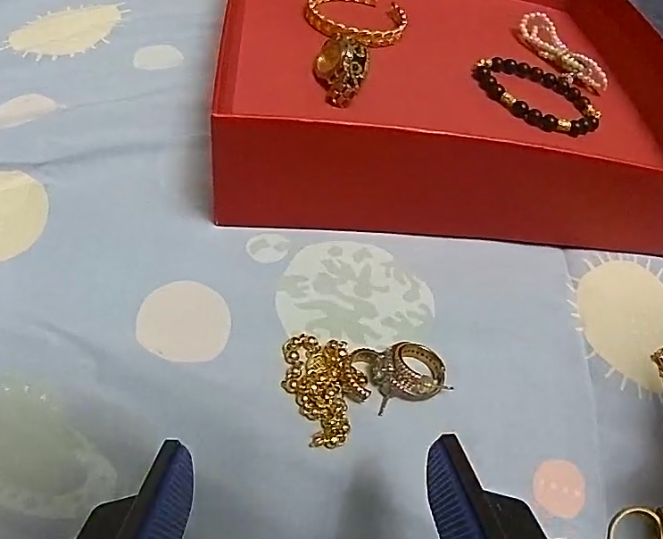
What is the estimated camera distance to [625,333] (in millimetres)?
194

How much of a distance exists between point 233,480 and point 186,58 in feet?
0.65

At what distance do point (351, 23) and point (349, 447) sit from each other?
23.5cm

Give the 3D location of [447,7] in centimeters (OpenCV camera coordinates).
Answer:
(7.5, -17.0, 32.5)

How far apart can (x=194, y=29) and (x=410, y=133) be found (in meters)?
0.17

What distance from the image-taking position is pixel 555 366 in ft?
0.59

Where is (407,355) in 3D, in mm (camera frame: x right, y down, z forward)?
(24, 27, 173)

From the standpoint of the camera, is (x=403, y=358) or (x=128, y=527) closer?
(x=128, y=527)

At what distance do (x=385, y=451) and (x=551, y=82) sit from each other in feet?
0.77

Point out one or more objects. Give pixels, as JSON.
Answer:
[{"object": "loose gold ring", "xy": [641, 534]}, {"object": "silver ring", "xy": [408, 372]}]

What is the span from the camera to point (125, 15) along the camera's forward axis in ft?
0.88

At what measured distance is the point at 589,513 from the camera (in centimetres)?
14.9

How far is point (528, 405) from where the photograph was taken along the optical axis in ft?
0.55

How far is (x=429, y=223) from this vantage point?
7.75 inches

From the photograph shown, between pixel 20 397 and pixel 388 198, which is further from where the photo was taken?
pixel 388 198

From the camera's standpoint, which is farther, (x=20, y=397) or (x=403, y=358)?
(x=403, y=358)

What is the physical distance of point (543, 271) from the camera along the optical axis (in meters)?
0.20

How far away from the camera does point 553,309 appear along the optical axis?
0.639 feet
